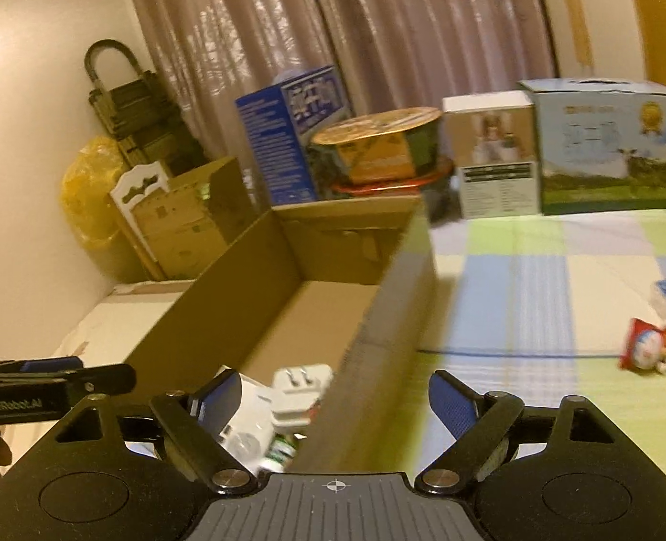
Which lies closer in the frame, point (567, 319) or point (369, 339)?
point (369, 339)

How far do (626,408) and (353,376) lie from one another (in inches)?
10.16

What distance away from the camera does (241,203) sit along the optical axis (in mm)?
1289

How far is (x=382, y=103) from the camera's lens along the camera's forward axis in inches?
53.84

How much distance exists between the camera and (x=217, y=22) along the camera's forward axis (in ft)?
4.406

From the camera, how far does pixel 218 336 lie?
39.5 centimetres

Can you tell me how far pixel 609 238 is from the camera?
401mm

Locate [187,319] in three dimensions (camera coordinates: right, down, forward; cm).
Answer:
(-15.5, 5.1, 35.7)

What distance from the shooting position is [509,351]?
0.329m

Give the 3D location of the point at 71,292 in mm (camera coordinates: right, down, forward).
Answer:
(-1185, 81, 1301)

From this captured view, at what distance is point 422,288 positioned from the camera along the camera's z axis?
14.67 inches

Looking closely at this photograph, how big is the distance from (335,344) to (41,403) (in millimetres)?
328

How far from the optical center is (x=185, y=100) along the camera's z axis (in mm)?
1707

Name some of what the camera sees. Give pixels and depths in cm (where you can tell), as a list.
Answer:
- cartoon toy packet [654,349]
- checked tablecloth [528,294]: 38.2 cm
- white plug adapter [301,389]: 29.2 cm
- small green-labelled bottle [284,449]

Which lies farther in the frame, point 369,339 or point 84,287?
point 84,287

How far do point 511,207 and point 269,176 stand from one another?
15.91 inches

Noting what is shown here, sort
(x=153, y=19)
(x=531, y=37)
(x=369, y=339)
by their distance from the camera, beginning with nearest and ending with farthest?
(x=369, y=339), (x=531, y=37), (x=153, y=19)

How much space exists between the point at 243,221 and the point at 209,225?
0.546 feet
